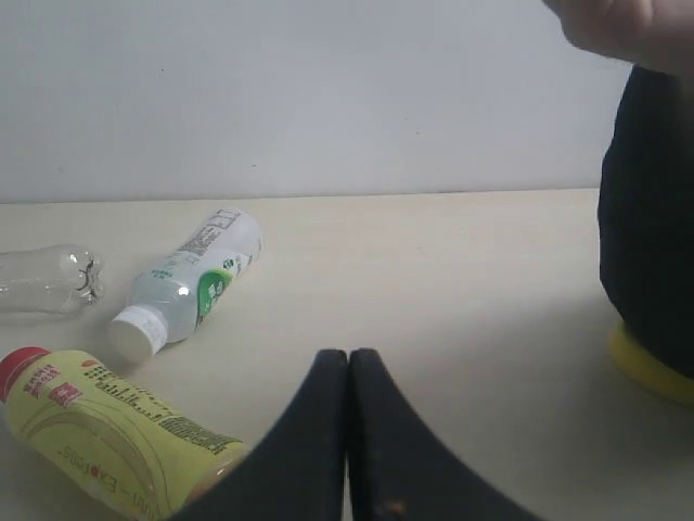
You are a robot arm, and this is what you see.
Tell me the along-axis distance from the gripper's tips to the yellow bottle at [97, 440]. In centimeters, please.
13.6 centimeters

In which direction and by how much should the end effector translate sideways to align with the yellow bottle at [97, 440]? In centimeters, please.
Left 13.3 centimeters

does the white-green labelled bottle at [190, 282] fall within 20 centimeters of gripper tips
Yes or no?
No

How far should the end effector advance along its axis to be level with the yellow underside? In centimeters, please.
22.3 centimeters

Up or down, in the image from the gripper's camera, to point the fingers at the yellow bottle at [97, 440]?
Down

Does the end effector need a leftward or rightward shift to align with the yellow underside?
Right

